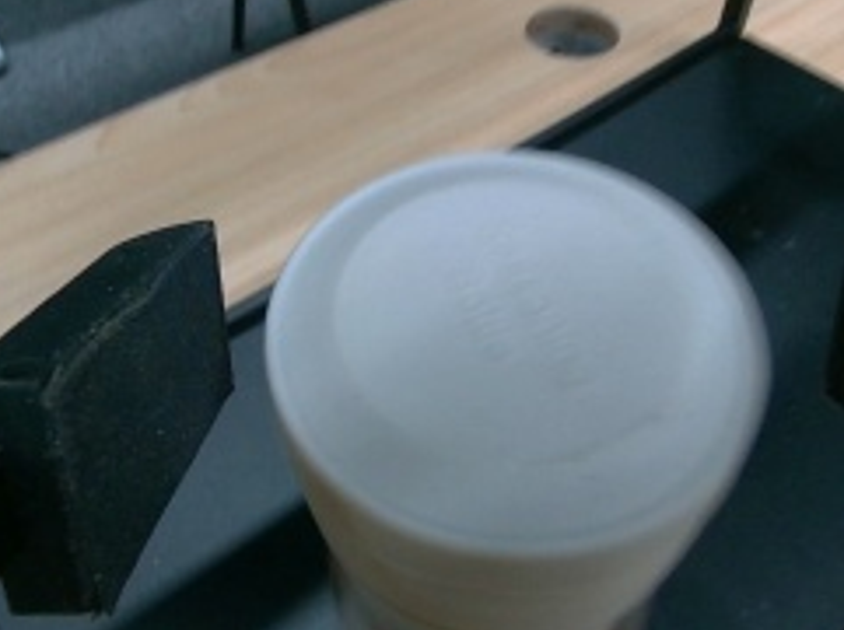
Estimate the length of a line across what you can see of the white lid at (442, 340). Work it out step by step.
True size ≈ 5.4 cm
Opposite edges: (302, 242), (698, 519)
Size in the image = √((698 - 302)² + (519 - 242)²) = 483 px
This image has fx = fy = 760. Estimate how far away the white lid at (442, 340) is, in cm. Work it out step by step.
Distance = focal length · true size / size in the image = 760 · 5.4 / 483 = 8.5 cm
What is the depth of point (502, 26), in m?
0.406
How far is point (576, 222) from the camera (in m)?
0.096
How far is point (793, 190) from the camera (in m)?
0.303
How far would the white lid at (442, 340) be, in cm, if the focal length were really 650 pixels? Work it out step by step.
Distance = focal length · true size / size in the image = 650 · 5.4 / 483 = 7.3 cm
